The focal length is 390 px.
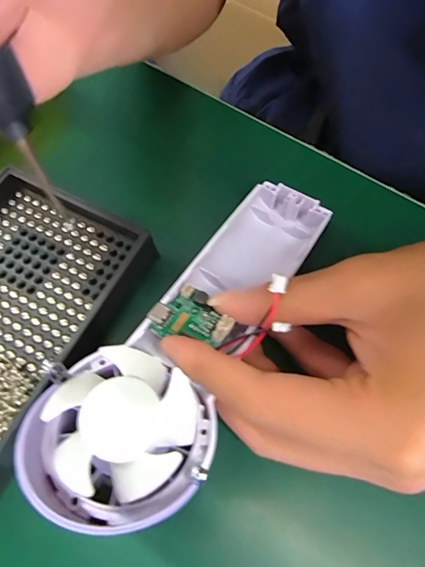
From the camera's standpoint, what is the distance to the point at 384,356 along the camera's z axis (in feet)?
0.391

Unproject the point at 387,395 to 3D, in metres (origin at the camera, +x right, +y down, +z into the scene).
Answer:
(0.050, 0.032, 0.111)

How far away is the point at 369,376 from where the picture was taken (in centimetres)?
11.7

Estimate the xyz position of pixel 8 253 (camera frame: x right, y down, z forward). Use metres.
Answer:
(-0.103, -0.015, 0.196)

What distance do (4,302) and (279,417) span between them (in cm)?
13.9

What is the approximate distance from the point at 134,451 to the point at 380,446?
73 mm

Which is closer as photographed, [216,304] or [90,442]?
[90,442]

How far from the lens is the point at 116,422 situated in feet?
0.418

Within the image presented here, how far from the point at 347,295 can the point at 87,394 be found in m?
0.095

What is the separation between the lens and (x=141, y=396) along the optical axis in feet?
0.436

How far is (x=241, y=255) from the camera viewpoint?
0.201 metres

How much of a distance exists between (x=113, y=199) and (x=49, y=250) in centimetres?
4.7

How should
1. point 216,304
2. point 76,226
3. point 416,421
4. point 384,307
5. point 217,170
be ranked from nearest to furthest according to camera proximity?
point 416,421 → point 384,307 → point 216,304 → point 76,226 → point 217,170

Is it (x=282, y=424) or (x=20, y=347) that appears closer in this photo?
(x=282, y=424)

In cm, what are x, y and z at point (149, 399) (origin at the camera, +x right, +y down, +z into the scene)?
(-2.1, 3.9, 13.2)

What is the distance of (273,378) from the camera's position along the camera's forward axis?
0.420 feet

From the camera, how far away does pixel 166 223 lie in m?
0.229

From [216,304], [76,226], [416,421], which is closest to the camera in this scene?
[416,421]

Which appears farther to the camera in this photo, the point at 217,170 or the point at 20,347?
the point at 217,170

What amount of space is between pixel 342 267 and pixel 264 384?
53mm

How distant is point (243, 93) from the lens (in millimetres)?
385

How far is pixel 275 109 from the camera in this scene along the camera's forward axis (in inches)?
13.77

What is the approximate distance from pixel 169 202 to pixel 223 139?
0.186ft
